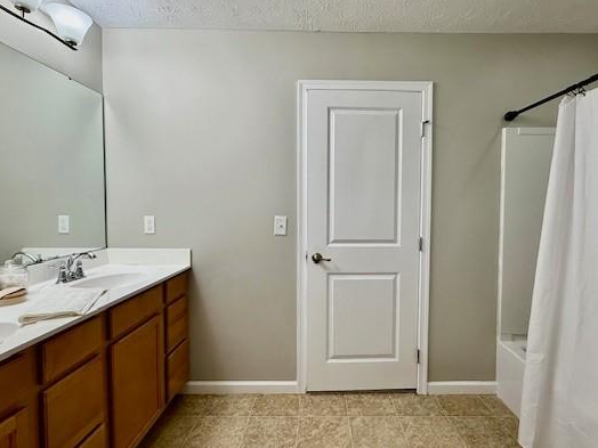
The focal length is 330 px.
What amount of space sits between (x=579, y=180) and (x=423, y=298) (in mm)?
1073

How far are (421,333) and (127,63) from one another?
8.39 feet

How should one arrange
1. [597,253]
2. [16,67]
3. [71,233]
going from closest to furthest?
[597,253]
[16,67]
[71,233]

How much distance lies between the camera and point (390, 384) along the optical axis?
84.2 inches

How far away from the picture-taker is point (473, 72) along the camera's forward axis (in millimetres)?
2020

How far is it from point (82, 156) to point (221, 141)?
0.79 m

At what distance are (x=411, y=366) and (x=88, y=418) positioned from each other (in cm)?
174

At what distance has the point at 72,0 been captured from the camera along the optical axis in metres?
1.89

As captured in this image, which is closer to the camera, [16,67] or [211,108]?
[16,67]

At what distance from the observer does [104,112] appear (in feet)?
7.02

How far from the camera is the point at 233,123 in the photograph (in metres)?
2.12

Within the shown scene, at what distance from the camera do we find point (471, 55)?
2013 mm

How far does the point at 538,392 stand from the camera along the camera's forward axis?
153 cm

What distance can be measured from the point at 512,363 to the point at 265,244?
1.70m

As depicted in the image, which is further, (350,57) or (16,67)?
(350,57)

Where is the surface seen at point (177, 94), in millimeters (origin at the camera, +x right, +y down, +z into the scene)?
(-762, -827, 2125)

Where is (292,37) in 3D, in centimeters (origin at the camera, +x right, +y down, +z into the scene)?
(-3, -118, 206)

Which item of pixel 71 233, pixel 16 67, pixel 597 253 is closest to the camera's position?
pixel 597 253

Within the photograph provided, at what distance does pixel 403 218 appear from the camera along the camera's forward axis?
6.79ft

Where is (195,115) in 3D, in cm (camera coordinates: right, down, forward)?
(-65, -69, 213)

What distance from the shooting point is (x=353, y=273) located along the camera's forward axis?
6.93 feet

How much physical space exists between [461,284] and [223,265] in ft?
5.12

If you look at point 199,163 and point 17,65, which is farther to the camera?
point 199,163
